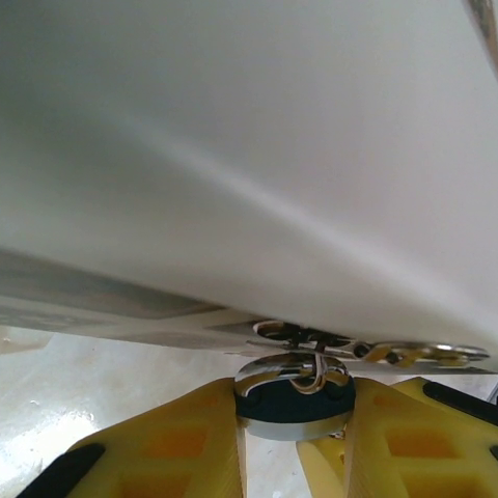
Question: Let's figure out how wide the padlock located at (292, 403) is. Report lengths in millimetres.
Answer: I'd say 24 millimetres.

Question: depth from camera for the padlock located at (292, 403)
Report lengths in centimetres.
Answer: Looks like 8.3 centimetres.

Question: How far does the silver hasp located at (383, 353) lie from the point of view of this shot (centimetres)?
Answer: Around 9.1 centimetres.

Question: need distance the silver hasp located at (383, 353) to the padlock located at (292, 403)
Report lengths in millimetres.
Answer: approx 23 millimetres

